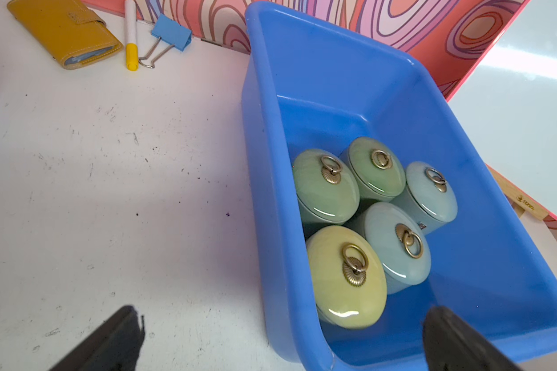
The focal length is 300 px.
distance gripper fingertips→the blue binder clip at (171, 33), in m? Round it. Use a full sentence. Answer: The blue binder clip at (171, 33) lies roughly 0.44 m from the fingertips.
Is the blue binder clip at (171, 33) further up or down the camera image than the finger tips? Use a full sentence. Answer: The blue binder clip at (171, 33) is further up in the camera image.
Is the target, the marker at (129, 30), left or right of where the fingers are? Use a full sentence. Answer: To grasp the marker at (129, 30), the jaws have to slide left.
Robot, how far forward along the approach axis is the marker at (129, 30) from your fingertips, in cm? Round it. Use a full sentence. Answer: Looking down the gripper's axis, the fingertips are behind the marker at (129, 30) by 38 cm.
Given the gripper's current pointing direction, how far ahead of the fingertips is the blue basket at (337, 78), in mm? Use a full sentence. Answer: The along-axis distance from the fingertips to the blue basket at (337, 78) works out to 417 mm.
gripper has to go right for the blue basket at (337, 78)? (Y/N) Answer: Y.
